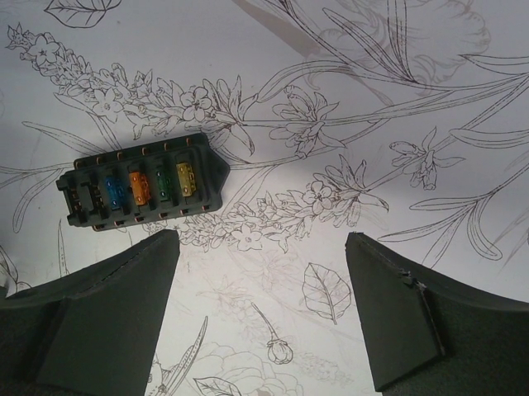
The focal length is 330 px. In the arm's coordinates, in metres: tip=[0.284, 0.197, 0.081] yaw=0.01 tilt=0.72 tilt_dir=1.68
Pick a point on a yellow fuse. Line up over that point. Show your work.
Yellow fuse: at (186, 176)
Spot straight below the gripper: (269, 208)
Offset right in the image ≈ -0.045 m
Offset up in the image ≈ 0.024 m
Image right, in the arm's axes = (cos(yaw), sin(yaw)) = (cos(0.01), sin(0.01)) = (1.000, 0.010)
Image up, in the arm's axes = (-sin(yaw), cos(yaw)) = (-0.010, 1.000)
Move = offset right · image right + offset up · image up = -0.045 · (1.000, 0.010) + 0.024 · (-0.010, 1.000) = (-0.045, 0.024) m
Goal = tip + move = (0.284, 0.197) + (-0.045, 0.024) = (0.239, 0.221) m
Distance to move = √((-0.045)² + 0.024²) = 0.051 m
Lined up before the move (within 0.02 m)? 0.051 ≥ 0.02, so no
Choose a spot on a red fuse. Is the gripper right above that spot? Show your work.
Red fuse: at (138, 181)
Spot straight below the gripper: (269, 208)
Offset right in the image ≈ -0.074 m
Offset up in the image ≈ 0.022 m
Image right, in the arm's axes = (cos(yaw), sin(yaw)) = (cos(0.01), sin(0.01)) = (1.000, 0.010)
Image up, in the arm's axes = (-sin(yaw), cos(yaw)) = (-0.010, 1.000)
Move = offset right · image right + offset up · image up = -0.074 · (1.000, 0.010) + 0.022 · (-0.010, 1.000) = (-0.074, 0.021) m
Goal = tip + move = (0.284, 0.197) + (-0.074, 0.021) = (0.210, 0.218) m
Distance to move = √((-0.074)² + 0.021²) = 0.077 m
Lined up (within 0.02 m)? 0.077 ≥ 0.02, so no
